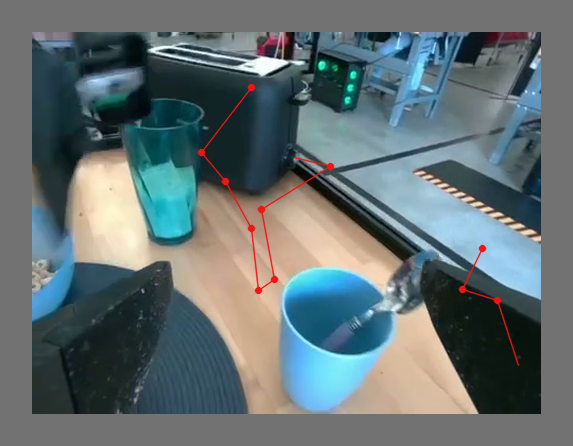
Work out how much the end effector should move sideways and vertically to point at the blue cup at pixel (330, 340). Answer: Right 1.7 inches / down 4.8 inches
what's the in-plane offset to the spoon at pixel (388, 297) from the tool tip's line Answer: Right 3.0 inches / down 2.9 inches
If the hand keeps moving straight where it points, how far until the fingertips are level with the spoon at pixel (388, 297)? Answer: 4.0 inches
